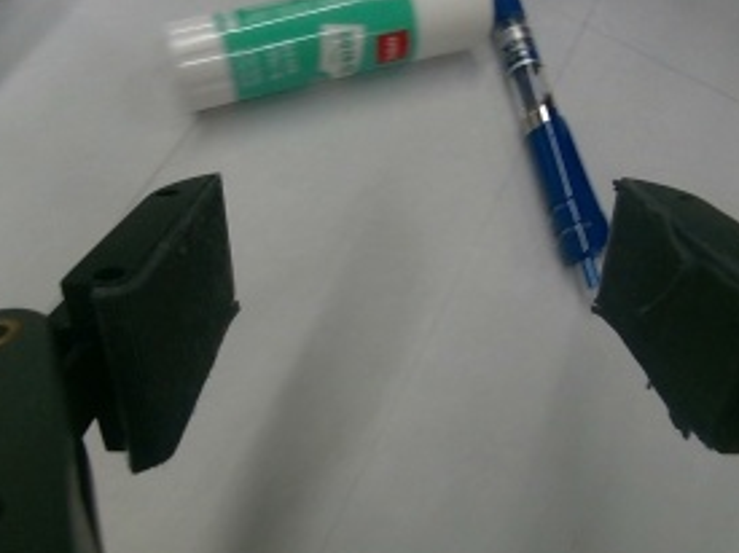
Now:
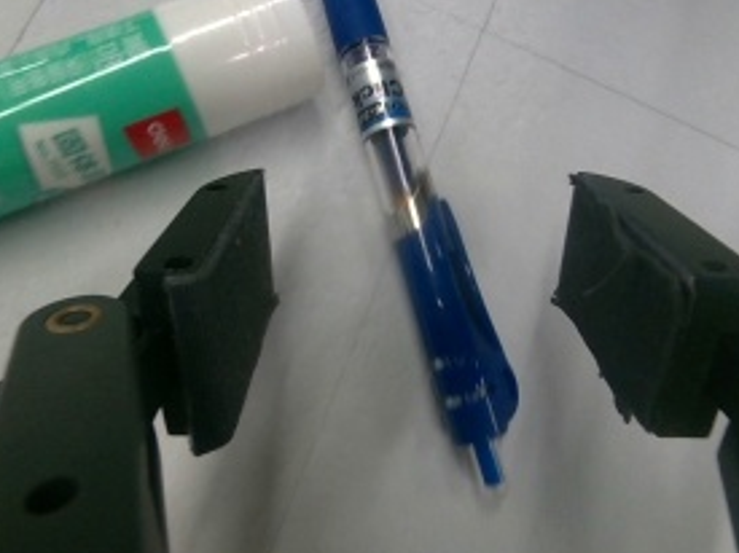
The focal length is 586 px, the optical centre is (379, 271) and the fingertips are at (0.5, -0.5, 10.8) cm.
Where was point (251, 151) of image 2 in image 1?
[435, 79]
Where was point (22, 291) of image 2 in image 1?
[285, 144]
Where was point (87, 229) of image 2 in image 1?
[328, 112]
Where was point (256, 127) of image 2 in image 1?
[440, 62]
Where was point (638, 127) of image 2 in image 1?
[691, 98]
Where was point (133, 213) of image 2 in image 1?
[357, 108]
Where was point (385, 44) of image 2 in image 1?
[523, 18]
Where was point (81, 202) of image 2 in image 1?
[325, 97]
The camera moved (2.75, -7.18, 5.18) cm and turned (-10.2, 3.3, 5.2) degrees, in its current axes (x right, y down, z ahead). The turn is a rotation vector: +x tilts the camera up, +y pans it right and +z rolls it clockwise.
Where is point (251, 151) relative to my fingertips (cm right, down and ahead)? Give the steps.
Same point in image 1: (435, 79)
Lens distortion: small
With the camera's turn undone = (435, 79) rotated by (10.2, -3.3, -5.2) degrees = (380, -47)
Shift in y = -47 - 151 = -198 px
Pixels from centre = -47 - 271 = -318 px
Depth = (focal length * move down - pixels from centre * move ahead) / shift = (586 * (-7.18) - (-318) * 5.18) / (-198) = (-4207.48 - (-1647.24)) / (-198) = -2560.24 / (-198) = 12.9 cm
Right of the camera = (x - centre x) * depth / focal length = (251 - 379) * 12.9 / 586 = -2.8 cm
Down from the camera = (y - centre y) * depth / focal length = (151 - 271) * 12.9 / 586 = -2.6 cm
Offset = (right, down, depth) - fingertips = (-2.8, -2.6, 12.9) - (0.5, -0.5, 10.8) = (-3.3, -2.1, 2.1) cm
Would closing now pinch that exact spot? no
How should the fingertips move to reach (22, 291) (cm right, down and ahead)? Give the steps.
Same point in image 1: (285, 144)
Lens distortion: small
With the camera's turn undone = (285, 144) rotated by (10.2, -3.3, -5.2) degrees = (227, 39)
Shift in y = 39 - 291 = -252 px
Pixels from centre = 39 - 271 = -232 px
Depth = (focal length * move down - pixels from centre * move ahead) / shift = (586 * (-7.18) - (-232) * 5.18) / (-252) = (-4207.48 - (-1201.76)) / (-252) = -3005.72 / (-252) = 11.9 cm
Right of the camera = (x - centre x) * depth / focal length = (22 - 379) * 11.9 / 586 = -7.2 cm
Down from the camera = (y - centre y) * depth / focal length = (291 - 271) * 11.9 / 586 = 0.4 cm
Offset = (right, down, depth) - fingertips = (-7.2, 0.4, 11.9) - (0.5, -0.5, 10.8) = (-7.7, 0.9, 1.1) cm
Would closing now pinch that exact spot? no
